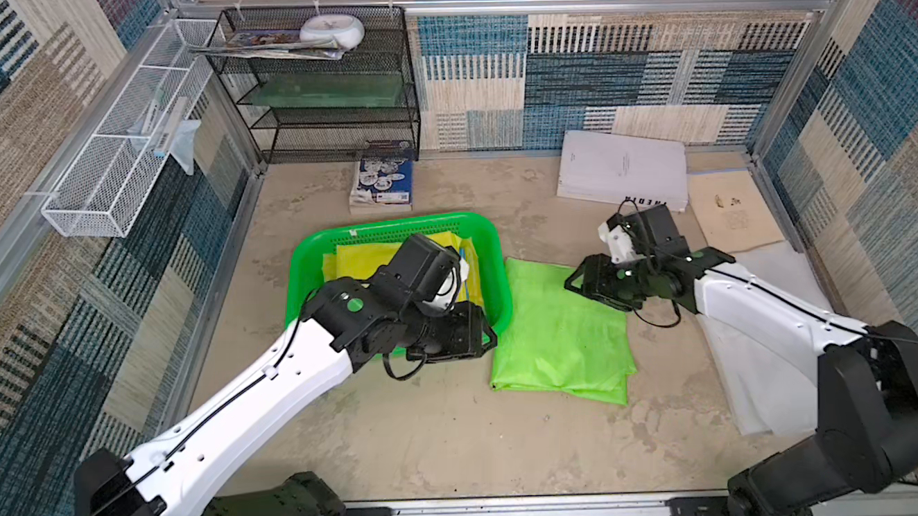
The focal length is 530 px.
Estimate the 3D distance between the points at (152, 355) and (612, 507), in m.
0.779
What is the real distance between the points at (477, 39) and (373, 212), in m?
0.416
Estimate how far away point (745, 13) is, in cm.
100.9
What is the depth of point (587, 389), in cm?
86.8
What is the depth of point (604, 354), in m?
0.908
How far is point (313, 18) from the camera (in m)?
0.940
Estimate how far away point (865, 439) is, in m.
0.437
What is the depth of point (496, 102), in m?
1.166
